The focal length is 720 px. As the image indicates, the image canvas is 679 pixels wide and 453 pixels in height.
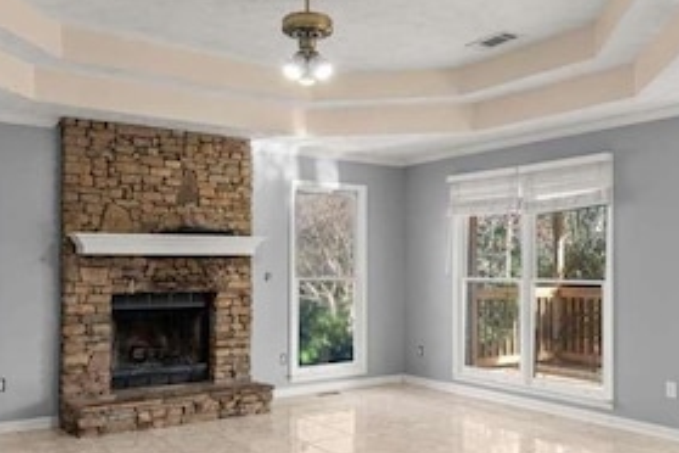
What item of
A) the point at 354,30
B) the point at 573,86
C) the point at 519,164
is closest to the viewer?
the point at 354,30

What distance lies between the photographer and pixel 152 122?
5916mm

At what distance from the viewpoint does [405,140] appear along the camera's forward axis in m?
6.66

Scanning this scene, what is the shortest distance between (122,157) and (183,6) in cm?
200

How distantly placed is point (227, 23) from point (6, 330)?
2.92 meters

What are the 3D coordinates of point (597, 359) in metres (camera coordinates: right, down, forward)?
(2.19, 1.13, 6.02)

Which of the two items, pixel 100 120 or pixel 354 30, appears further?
pixel 100 120

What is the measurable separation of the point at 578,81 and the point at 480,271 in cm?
237

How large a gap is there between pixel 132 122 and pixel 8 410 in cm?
244

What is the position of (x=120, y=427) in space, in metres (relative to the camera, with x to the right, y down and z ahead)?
(-1.67, 1.55, 5.45)

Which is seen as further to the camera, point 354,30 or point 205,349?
point 205,349

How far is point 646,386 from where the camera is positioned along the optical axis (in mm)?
5473

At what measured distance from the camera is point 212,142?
641cm

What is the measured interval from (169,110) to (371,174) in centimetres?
269

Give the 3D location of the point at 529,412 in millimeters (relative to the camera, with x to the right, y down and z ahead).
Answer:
(1677, 1653, 6254)

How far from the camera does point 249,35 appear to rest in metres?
4.81

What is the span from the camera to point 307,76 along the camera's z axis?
4.12 m

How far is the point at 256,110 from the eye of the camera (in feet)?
20.2

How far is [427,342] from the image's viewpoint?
25.3ft

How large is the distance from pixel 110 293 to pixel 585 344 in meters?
4.02

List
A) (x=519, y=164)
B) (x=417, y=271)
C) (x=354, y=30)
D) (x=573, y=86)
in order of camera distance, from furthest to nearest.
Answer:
(x=417, y=271), (x=519, y=164), (x=573, y=86), (x=354, y=30)

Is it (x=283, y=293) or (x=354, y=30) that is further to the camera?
(x=283, y=293)

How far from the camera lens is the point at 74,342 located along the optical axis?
567 cm
